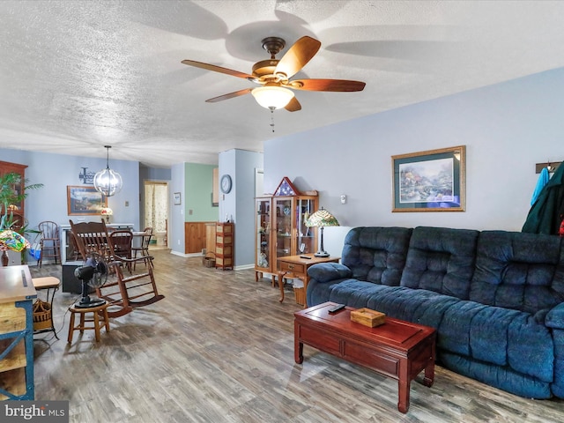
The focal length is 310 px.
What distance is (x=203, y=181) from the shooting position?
28.2 feet

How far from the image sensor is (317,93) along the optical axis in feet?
11.1

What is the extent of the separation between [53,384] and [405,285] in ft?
10.1

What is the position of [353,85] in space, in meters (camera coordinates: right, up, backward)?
(0.52, 0.91, -2.25)

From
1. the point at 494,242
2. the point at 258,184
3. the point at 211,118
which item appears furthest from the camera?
the point at 258,184

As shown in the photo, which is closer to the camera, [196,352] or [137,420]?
[137,420]

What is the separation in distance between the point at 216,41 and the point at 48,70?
5.41 feet

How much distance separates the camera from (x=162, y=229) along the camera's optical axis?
11.4 meters

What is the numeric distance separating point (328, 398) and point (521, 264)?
196 centimetres

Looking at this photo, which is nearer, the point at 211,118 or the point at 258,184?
the point at 211,118

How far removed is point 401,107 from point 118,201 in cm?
701

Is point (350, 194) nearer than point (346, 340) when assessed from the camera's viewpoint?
No

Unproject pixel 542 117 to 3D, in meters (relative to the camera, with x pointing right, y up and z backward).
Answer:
(2.39, 0.86, -2.86)

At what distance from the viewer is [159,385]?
7.38ft

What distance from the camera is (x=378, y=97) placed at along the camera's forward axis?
3.49 meters

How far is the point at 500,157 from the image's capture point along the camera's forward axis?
3104 mm

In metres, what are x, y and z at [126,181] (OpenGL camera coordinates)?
(-3.99, 0.78, -7.99)

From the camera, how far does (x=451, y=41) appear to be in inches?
91.4

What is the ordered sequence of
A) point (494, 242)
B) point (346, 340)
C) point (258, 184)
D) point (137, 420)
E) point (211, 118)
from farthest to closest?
point (258, 184) > point (211, 118) > point (494, 242) > point (346, 340) > point (137, 420)

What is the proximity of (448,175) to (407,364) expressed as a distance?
230 cm

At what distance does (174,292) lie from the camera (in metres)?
4.72

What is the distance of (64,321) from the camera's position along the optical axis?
3514 mm

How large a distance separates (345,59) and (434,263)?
2087 mm
